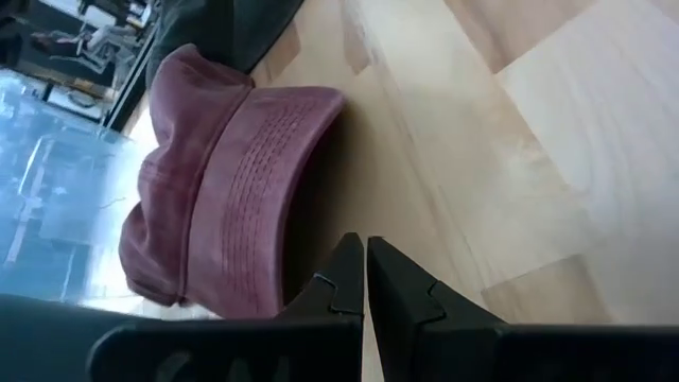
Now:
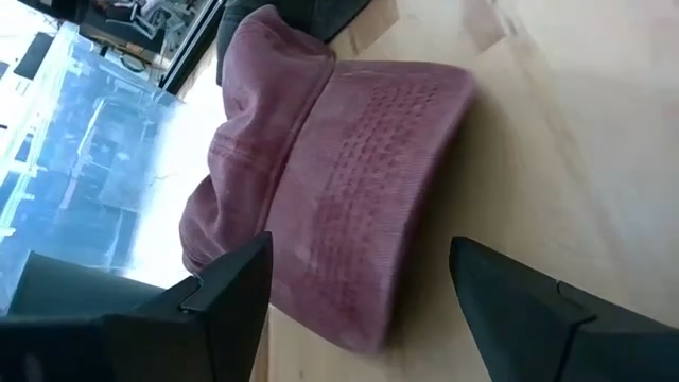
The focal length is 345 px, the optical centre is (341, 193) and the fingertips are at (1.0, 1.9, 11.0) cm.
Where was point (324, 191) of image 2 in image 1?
[227, 200]
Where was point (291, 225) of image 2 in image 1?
[206, 233]
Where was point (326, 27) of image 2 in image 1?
[244, 59]
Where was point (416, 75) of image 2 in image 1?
[302, 99]
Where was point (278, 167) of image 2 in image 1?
[195, 184]
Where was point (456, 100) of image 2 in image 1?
[321, 116]
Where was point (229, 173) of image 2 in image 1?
[154, 195]
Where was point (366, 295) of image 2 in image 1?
[261, 279]
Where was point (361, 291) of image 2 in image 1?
[257, 277]
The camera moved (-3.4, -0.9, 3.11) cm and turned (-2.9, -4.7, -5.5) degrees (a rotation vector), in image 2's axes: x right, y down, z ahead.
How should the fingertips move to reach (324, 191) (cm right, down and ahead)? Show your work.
Same point in image 1: (227, 200)
Lens distortion: small
Corrected for the turn = (227, 200) rotated by (2.9, 4.7, 5.5) degrees = (258, 173)
Shift in x = 258 - 324 = -66 px
Pixels from centre = 258 - 341 = -83 px
Depth = (focal length * move right - pixels from centre * move ahead) / shift = (345 * (-3.4) - (-83) * 3.11) / (-66) = (-1173 - (-258.13)) / (-66) = -914.87 / (-66) = 13.9 cm
Right of the camera = (x - centre x) * depth / focal length = (324 - 341) * 13.9 / 345 = -0.7 cm
Down from the camera = (y - centre y) * depth / focal length = (191 - 193) * 13.9 / 345 = -0.1 cm
From the fingertips = (right, down, depth) - fingertips = (-0.7, -0.1, 13.9) - (1.0, 1.9, 11.0) = (-1.7, -2.0, 2.9) cm
Between the fingers? no
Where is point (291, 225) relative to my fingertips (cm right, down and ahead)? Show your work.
Same point in image 1: (206, 233)
Lens distortion: small
Corrected for the turn = (206, 233) rotated by (2.9, 4.7, 5.5) degrees = (236, 203)
Shift in x = 236 - 291 = -55 px
Pixels from centre = 236 - 341 = -105 px
Depth = (focal length * move right - pixels from centre * move ahead) / shift = (345 * (-3.4) - (-105) * 3.11) / (-55) = (-1173 - (-326.55)) / (-55) = -846.45 / (-55) = 15.4 cm
Right of the camera = (x - centre x) * depth / focal length = (291 - 341) * 15.4 / 345 = -2.2 cm
Down from the camera = (y - centre y) * depth / focal length = (225 - 193) * 15.4 / 345 = 1.4 cm
From the fingertips = (right, down, depth) - fingertips = (-2.2, 1.4, 15.4) - (1.0, 1.9, 11.0) = (-3.2, -0.5, 4.4) cm
Between the fingers? no
